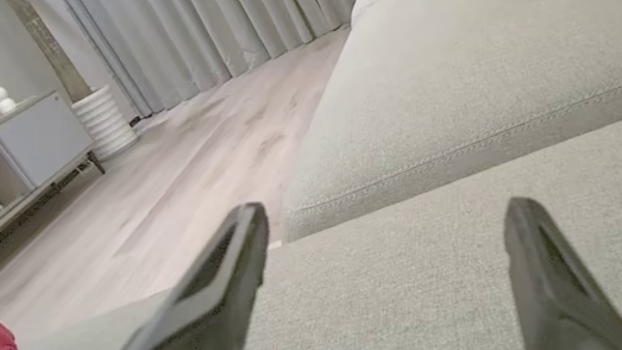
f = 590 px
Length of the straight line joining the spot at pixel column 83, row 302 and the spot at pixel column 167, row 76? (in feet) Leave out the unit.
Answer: 8.7
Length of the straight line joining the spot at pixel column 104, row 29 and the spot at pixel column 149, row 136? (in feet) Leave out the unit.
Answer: 3.3
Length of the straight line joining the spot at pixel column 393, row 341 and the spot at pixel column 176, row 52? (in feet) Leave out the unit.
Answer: 13.1
